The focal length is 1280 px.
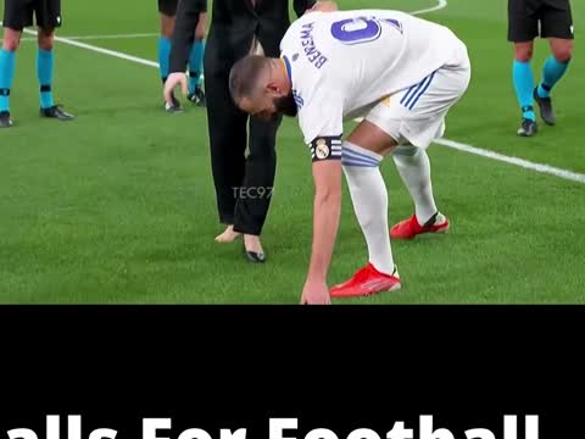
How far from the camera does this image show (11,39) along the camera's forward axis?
33.2ft

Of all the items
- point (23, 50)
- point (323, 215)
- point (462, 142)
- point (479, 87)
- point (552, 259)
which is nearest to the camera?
point (323, 215)

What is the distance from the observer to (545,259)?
624cm

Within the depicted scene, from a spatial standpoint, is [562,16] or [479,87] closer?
[562,16]

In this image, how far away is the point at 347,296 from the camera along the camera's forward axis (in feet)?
18.7

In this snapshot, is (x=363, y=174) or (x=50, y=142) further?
(x=50, y=142)

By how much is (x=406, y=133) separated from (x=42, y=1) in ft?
16.9

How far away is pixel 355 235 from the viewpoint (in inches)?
267

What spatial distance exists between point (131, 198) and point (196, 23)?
1314 millimetres

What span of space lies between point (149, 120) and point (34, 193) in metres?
2.70

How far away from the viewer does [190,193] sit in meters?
7.76

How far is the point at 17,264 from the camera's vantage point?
619 cm

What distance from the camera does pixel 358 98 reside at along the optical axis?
5.59 m

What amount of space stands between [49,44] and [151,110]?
1.01 meters

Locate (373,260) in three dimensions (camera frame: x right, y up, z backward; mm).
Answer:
(364, -184, -5768)

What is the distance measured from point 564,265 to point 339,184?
1.57 m

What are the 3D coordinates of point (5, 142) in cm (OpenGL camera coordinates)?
(-211, 57, -937)

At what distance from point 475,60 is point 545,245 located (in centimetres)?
739

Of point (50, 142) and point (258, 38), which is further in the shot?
point (50, 142)

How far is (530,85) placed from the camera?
31.9ft

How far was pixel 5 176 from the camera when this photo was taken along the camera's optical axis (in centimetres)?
817

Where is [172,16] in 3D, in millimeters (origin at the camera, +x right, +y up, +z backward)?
(-1090, 1843, -11597)

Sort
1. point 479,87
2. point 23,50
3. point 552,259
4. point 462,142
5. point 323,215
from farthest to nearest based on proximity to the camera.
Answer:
point 23,50, point 479,87, point 462,142, point 552,259, point 323,215
